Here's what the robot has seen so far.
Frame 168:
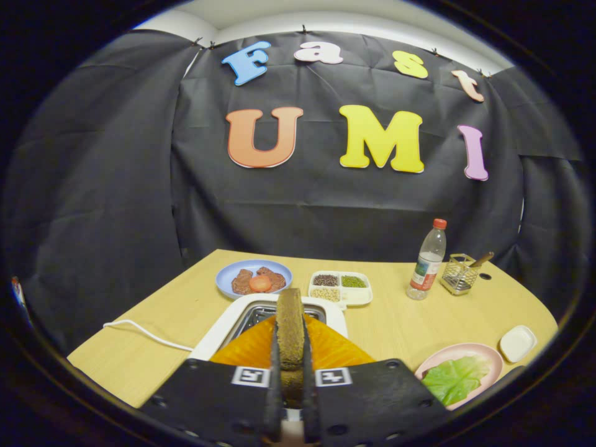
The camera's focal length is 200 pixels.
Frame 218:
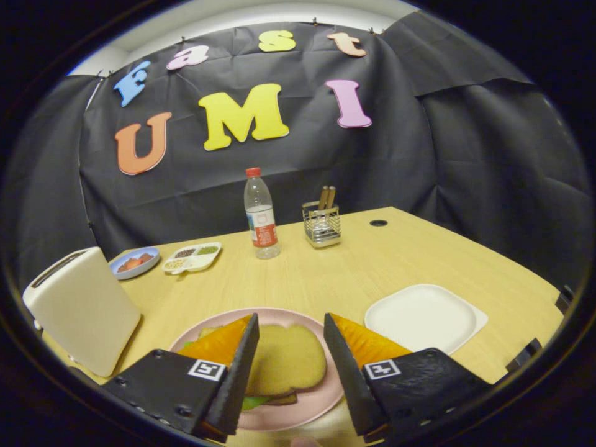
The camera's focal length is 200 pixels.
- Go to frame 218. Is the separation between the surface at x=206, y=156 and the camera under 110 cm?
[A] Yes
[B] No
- [A]
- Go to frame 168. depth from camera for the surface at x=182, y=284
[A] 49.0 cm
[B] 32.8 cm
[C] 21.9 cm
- [A]
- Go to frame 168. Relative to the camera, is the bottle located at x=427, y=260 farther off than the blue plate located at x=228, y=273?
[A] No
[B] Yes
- [A]
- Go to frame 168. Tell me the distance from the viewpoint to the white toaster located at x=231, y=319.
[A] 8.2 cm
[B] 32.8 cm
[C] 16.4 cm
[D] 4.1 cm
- [C]
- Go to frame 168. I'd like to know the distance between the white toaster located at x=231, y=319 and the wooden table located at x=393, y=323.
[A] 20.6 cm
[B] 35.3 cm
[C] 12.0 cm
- [B]
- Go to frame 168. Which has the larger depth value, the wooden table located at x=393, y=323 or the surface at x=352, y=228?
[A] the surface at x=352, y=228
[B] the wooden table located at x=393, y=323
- [A]
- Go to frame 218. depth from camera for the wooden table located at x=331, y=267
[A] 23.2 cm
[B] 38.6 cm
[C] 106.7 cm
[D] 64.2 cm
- [B]
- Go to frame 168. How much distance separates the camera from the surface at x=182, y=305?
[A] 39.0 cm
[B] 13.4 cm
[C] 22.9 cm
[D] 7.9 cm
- [A]
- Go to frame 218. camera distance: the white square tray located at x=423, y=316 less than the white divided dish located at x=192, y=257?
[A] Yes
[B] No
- [A]
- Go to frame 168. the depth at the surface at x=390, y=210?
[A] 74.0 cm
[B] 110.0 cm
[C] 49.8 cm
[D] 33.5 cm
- [A]
